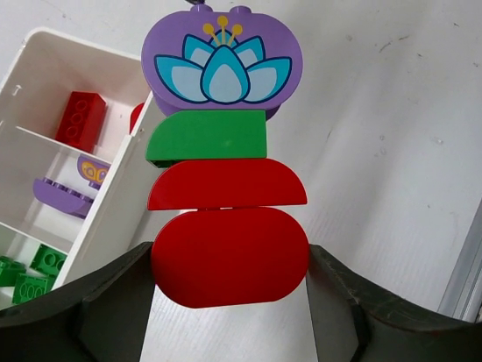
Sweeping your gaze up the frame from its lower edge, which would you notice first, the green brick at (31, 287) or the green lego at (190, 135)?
the green brick
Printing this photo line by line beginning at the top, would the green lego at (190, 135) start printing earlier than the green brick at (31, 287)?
yes
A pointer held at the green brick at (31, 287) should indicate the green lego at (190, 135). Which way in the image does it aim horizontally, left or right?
right
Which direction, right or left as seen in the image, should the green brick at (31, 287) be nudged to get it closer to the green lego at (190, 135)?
right
